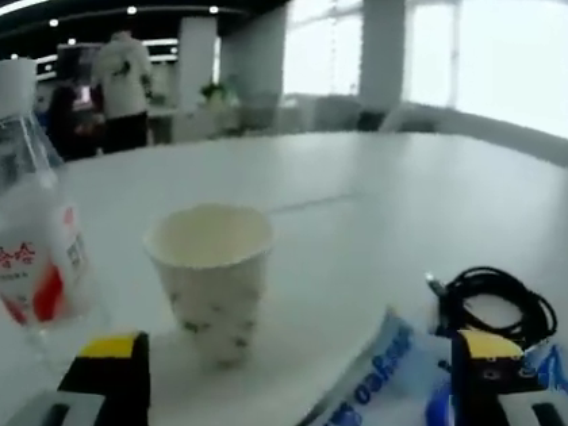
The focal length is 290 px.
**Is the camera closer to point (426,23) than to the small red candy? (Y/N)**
I can't spot any small red candy.

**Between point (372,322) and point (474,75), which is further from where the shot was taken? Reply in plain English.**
Point (474,75) lies farther out.

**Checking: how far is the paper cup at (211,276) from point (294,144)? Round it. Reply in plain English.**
Somewhere around 79 centimetres.

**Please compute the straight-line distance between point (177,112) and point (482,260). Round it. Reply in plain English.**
Around 287 centimetres, point to point.

